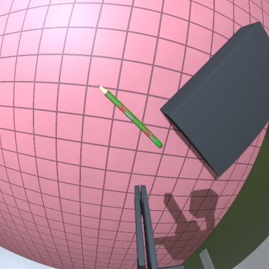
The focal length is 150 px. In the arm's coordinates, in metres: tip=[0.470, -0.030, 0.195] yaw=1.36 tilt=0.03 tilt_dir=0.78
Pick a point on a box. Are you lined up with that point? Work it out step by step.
Box: at (230, 98)
Where the gripper would land: (132, 144)
Offset right in the picture ≈ 0.125 m
Offset up in the picture ≈ 0.080 m
Picture right, in the arm's axes = (cos(yaw), sin(yaw)) = (cos(1.36), sin(1.36)) = (0.209, 0.978)
Picture up, in the arm's axes = (-sin(yaw), cos(yaw)) = (-0.978, 0.209)
Move = offset right × picture right + offset up × picture up = 0.125 × (0.209, 0.978) + 0.080 × (-0.978, 0.209) = (-0.052, 0.139) m
New position = tip + move = (0.470, -0.030) + (-0.052, 0.139) = (0.418, 0.109) m
Distance to move = √((-0.052)² + 0.139²) = 0.148 m
Lined up (within 0.02 m)? 0.148 ≥ 0.02, so no
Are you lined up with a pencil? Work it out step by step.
Pencil: at (130, 116)
Where the gripper would land: (132, 144)
Offset right in the picture ≈ -0.002 m
Offset up in the picture ≈ 0.044 m
Picture right, in the arm's axes = (cos(yaw), sin(yaw)) = (cos(1.36), sin(1.36)) = (0.209, 0.978)
Picture up, in the arm's axes = (-sin(yaw), cos(yaw)) = (-0.978, 0.209)
Move = offset right × picture right + offset up × picture up = -0.002 × (0.209, 0.978) + 0.044 × (-0.978, 0.209) = (-0.043, 0.007) m
New position = tip + move = (0.470, -0.030) + (-0.043, 0.007) = (0.427, -0.023) m
Distance to move = √((-0.043)² + 0.007²) = 0.044 m
Lined up (within 0.02 m)? 0.044 ≥ 0.02, so no
